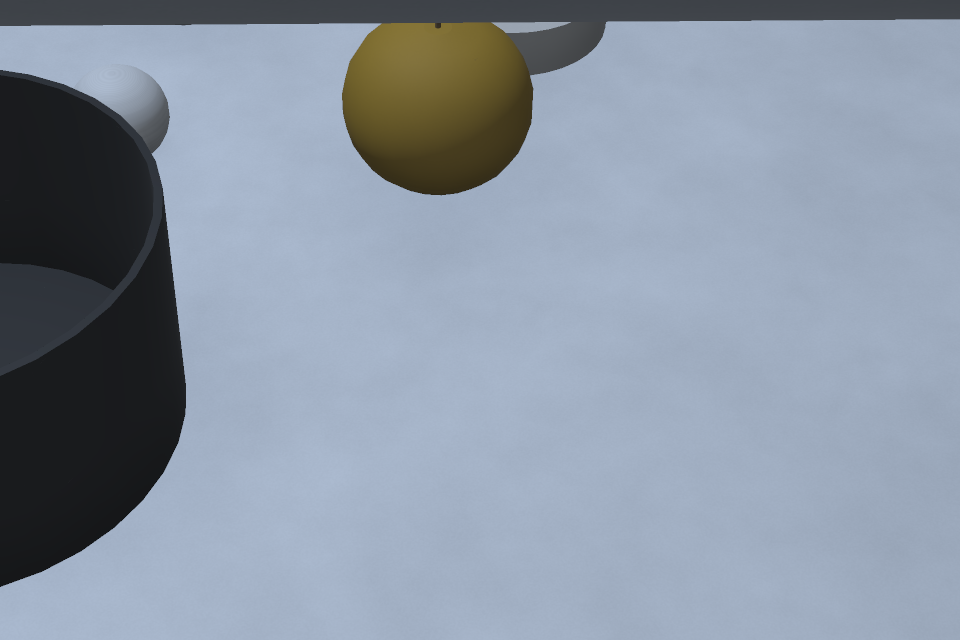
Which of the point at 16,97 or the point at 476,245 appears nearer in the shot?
the point at 16,97

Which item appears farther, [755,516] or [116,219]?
[116,219]

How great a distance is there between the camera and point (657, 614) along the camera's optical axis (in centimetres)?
53.5

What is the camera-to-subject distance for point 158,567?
545 millimetres

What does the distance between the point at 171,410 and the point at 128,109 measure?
160mm

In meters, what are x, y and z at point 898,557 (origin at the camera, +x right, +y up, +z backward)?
(0.143, -0.081, -0.554)

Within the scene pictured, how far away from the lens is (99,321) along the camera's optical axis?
49.7cm

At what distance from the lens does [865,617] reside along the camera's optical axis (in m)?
0.535

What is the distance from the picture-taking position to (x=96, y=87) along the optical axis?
2.200 feet

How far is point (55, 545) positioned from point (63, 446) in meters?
0.045

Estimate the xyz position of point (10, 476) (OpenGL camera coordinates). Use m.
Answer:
(-0.147, -0.049, -0.506)

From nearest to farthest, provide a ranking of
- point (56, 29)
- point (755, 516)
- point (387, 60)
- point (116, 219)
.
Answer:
point (755, 516) < point (116, 219) < point (387, 60) < point (56, 29)

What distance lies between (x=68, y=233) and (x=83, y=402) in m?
0.138

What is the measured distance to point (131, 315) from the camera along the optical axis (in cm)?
51.4

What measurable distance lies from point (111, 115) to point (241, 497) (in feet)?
0.465

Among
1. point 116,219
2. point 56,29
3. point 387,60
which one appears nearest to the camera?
point 116,219

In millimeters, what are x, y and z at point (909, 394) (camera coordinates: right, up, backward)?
(162, -28, -609)

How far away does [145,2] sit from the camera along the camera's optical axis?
215mm

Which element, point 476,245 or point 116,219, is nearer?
point 116,219

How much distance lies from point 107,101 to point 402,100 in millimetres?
127

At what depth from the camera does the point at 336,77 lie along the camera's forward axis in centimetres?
74.8

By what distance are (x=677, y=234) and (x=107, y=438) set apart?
0.260 metres

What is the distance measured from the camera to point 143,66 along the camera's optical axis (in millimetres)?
752
